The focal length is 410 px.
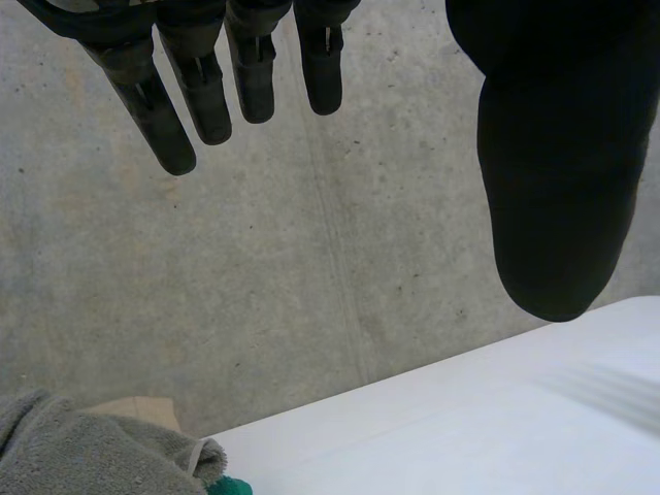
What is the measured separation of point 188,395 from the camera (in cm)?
65.0

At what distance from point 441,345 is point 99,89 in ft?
2.371

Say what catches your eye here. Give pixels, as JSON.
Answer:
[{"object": "teal scrap", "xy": [232, 487]}]

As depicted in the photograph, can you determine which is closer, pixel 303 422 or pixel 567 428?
pixel 567 428

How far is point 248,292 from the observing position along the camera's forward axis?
0.673 metres

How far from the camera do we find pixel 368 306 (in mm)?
726

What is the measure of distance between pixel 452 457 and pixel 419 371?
27.8 centimetres

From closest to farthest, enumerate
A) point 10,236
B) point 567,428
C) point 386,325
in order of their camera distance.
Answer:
point 567,428, point 10,236, point 386,325

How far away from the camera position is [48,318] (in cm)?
60.0

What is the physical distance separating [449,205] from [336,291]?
0.885ft

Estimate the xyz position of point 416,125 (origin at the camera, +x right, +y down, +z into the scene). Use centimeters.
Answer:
(15.7, -23.2, 74.6)

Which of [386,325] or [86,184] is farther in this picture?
[386,325]

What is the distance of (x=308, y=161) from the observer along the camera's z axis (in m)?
0.697

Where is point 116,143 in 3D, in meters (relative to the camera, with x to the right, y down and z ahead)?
(-0.332, -0.166, 0.621)

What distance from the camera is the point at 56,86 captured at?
1.969 ft

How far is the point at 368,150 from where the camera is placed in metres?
0.724

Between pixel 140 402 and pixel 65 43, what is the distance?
1.764 feet

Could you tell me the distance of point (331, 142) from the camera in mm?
707
